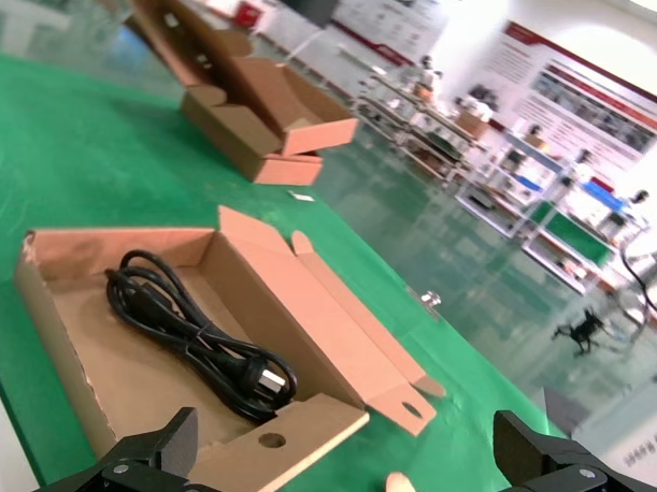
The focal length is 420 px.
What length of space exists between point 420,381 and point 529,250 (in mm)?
4327

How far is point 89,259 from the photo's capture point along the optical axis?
361 mm

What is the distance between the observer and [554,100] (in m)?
4.733

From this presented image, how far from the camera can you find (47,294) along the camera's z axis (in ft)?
0.910

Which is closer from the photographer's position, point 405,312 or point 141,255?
point 141,255

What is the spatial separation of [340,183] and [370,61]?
10.880 feet

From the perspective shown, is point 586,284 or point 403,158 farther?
point 403,158

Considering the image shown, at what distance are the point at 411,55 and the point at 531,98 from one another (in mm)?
1624

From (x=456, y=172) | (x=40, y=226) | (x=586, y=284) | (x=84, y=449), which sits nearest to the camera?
(x=84, y=449)

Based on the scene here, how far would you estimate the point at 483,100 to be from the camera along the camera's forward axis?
16.872 feet

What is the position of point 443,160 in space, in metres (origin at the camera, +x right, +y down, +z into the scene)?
(1.366, -1.017, 4.994)

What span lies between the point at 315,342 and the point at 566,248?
443.0cm

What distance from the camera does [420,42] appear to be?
17.756 ft

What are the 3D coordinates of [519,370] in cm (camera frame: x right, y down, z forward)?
(100.9, 65.5, 219.7)

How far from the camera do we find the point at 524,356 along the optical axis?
2.367 metres

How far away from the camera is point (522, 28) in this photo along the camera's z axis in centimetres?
484.0

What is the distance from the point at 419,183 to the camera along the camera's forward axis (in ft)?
14.896

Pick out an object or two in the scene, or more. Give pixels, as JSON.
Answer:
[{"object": "cord", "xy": [191, 321]}]
